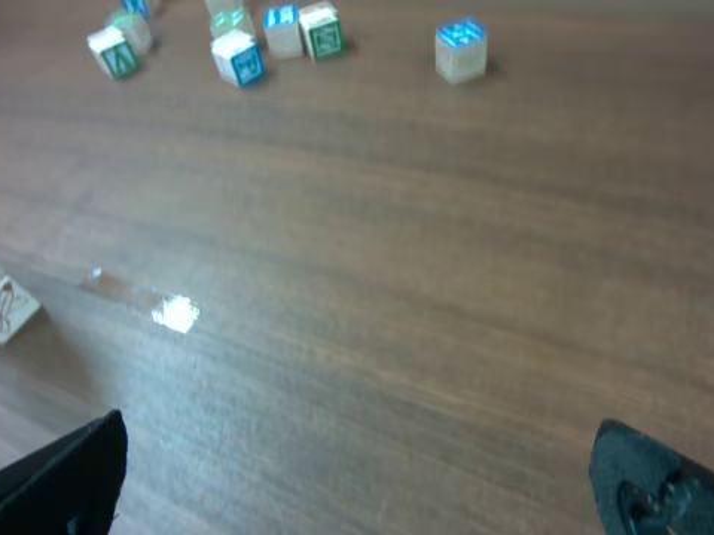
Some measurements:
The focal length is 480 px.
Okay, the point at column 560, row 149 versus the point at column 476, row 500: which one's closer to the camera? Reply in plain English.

the point at column 476, row 500

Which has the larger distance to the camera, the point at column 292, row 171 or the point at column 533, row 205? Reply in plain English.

The point at column 292, row 171, it's more distant.

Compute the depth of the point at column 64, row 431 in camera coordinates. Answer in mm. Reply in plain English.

About 236 mm from the camera.

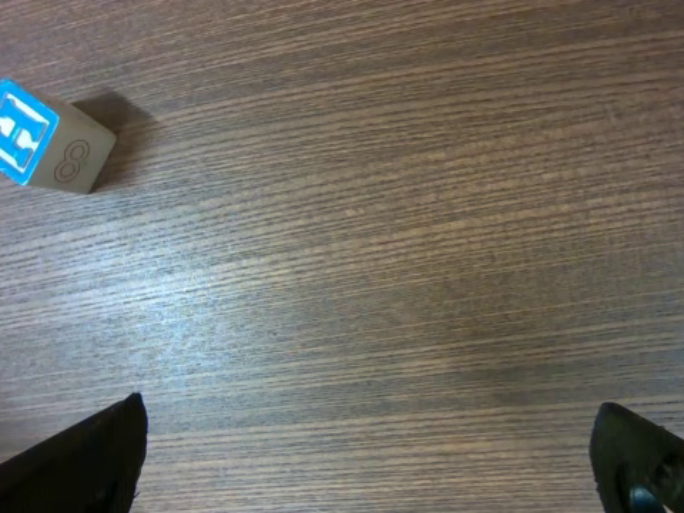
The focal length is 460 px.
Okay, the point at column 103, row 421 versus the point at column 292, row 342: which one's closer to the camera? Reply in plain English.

the point at column 103, row 421

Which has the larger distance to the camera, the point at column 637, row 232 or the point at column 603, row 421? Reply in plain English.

The point at column 637, row 232, it's more distant.

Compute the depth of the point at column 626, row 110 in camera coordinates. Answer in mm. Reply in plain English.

About 157 mm from the camera.

